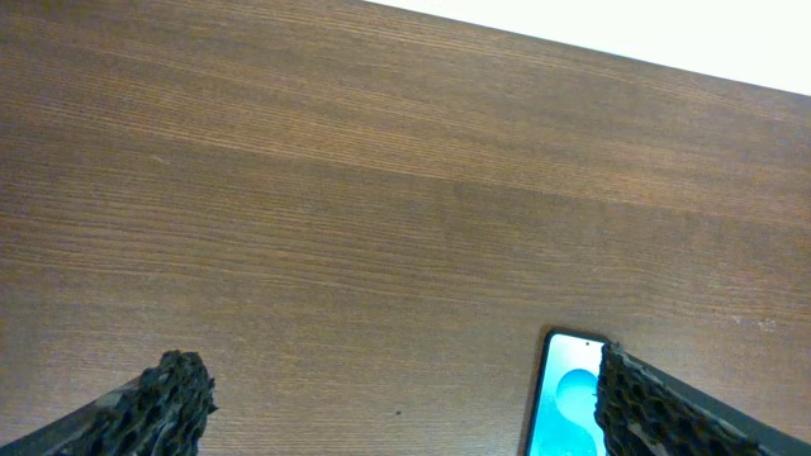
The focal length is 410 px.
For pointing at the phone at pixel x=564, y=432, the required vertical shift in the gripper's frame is down.
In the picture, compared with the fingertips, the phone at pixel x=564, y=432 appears lower.
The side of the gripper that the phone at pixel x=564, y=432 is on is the right.
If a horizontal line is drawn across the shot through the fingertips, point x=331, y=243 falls above it.
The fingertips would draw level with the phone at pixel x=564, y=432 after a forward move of 17.1 cm.
